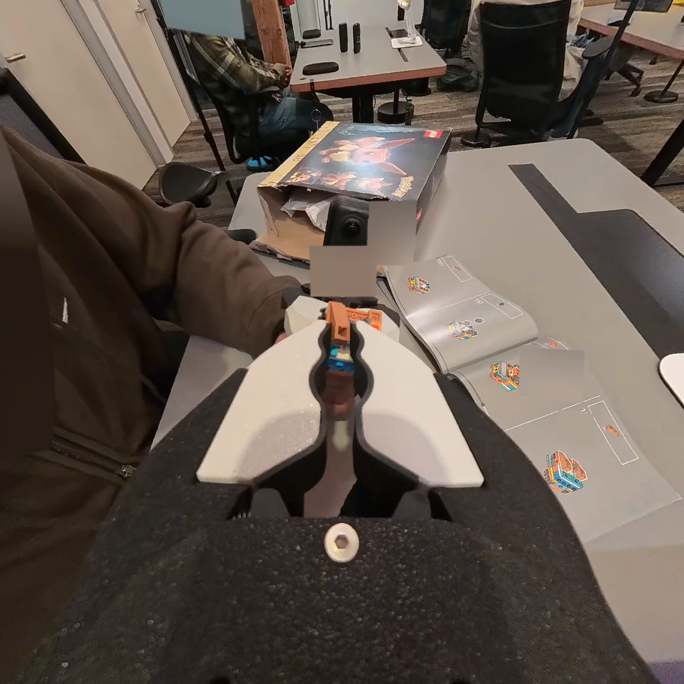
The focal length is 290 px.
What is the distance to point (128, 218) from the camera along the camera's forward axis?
1.075 ft

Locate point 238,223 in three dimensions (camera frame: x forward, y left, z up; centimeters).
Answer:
(55.0, 19.9, 22.6)

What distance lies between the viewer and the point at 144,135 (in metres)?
2.556

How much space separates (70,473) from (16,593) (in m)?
0.074

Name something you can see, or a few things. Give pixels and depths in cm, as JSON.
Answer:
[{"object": "table", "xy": [518, 192], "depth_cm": 52.8}]

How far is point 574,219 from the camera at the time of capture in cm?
47.0

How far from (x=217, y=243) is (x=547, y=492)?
1.346 ft

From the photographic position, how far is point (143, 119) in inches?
97.62

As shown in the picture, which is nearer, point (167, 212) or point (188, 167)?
point (167, 212)

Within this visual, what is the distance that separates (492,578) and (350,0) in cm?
726.8

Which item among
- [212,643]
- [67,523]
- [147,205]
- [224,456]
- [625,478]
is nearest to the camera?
[212,643]

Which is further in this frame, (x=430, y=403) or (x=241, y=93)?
(x=241, y=93)

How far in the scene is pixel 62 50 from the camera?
6.051 feet

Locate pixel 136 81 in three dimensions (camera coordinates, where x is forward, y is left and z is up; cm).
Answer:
(241.7, 172.7, 219.8)

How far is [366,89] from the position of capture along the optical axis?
143.6 cm

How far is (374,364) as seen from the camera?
99mm

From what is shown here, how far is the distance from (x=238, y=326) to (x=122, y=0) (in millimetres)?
3950

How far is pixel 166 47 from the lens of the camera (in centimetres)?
293.7
